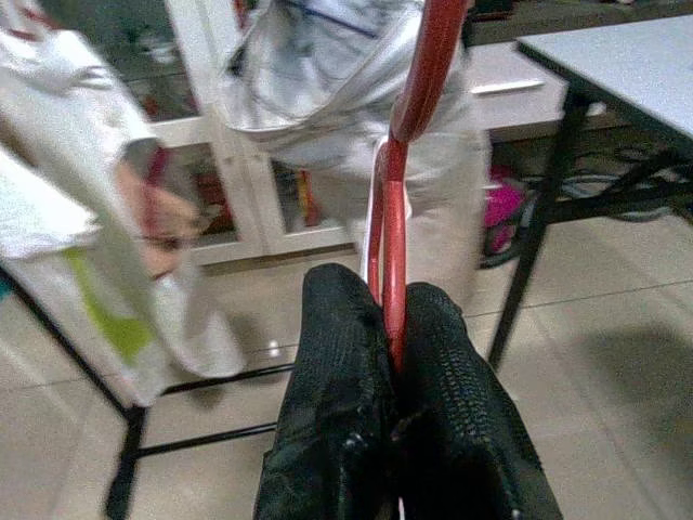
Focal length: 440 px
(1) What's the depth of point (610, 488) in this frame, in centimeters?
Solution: Close to 80 cm.
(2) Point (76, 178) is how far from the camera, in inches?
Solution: 19 in, roughly.
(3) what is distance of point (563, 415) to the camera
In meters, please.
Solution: Around 0.89 m.
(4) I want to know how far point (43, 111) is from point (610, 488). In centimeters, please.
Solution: They're about 106 cm apart.
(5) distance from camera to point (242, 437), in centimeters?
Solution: I'd say 89 cm.
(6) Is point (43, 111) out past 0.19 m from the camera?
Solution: yes
